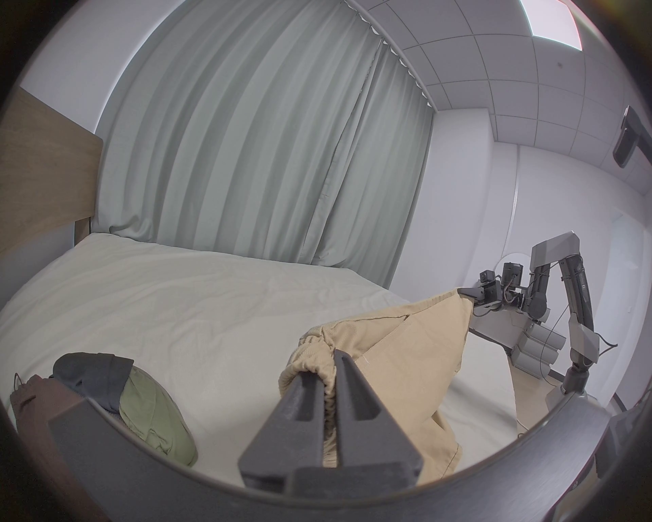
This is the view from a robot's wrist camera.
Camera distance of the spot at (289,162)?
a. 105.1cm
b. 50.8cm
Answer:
a
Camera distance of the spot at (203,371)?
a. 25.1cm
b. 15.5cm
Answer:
a
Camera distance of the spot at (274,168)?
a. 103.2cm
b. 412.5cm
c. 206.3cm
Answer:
a
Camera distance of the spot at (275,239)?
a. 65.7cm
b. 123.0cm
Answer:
b
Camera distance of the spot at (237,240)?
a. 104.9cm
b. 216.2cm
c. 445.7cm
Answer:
a
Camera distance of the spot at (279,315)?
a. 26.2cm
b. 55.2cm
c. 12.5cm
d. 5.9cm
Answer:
b
